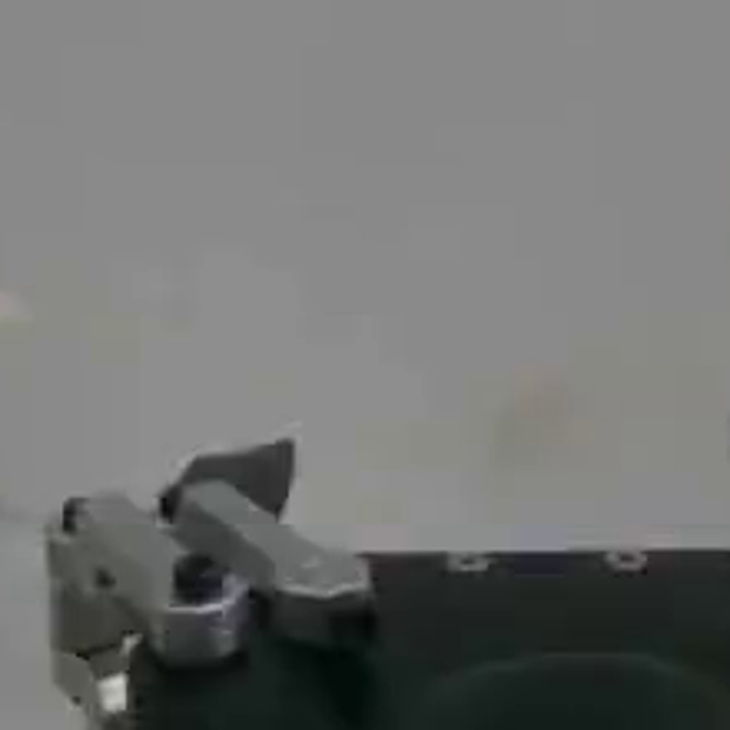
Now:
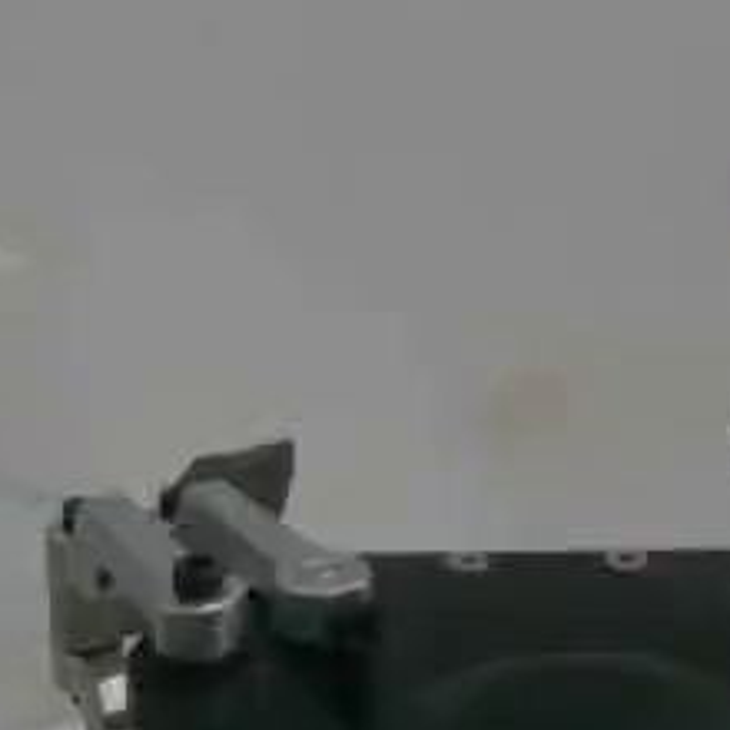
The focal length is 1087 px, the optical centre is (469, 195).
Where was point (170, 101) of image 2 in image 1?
[175, 130]
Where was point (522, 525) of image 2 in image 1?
[537, 546]
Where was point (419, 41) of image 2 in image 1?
[421, 63]
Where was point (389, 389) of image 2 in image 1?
[401, 413]
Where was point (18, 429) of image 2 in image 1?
[32, 461]
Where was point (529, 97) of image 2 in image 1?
[532, 117]
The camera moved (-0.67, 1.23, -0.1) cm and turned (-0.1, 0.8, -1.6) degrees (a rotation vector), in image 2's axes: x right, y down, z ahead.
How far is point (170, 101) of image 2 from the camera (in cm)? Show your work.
In image 1: (175, 130)
Lens distortion: small
With the camera's turn undone = (175, 130) rotated by (0.1, -0.8, 1.6) degrees = (161, 119)
Disparity in y = 119 - 101 = 18 px
Pixels from centre = 119 - 195 = -76 px
Depth = (focal length × move down - pixels from centre × move ahead) / disparity = (1087 × 1.23 - (-76) × (-0.1)) / 18 = (1337.01 - 7.6) / 18 = 1329.41 / 18 = 73.9 cm
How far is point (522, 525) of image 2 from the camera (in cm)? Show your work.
In image 1: (537, 546)
Lens distortion: small
With the camera's turn undone = (537, 546) rotated by (0.1, -0.8, 1.6) degrees = (512, 545)
Disparity in y = 545 - 525 = 20 px
Pixels from centre = 545 - 195 = 350 px
Depth = (focal length × move down - pixels from centre × move ahead) / disparity = (1087 × 1.23 - 350 × (-0.1)) / 20 = (1337.01 - (-35)) / 20 = 1372.01 / 20 = 68.6 cm
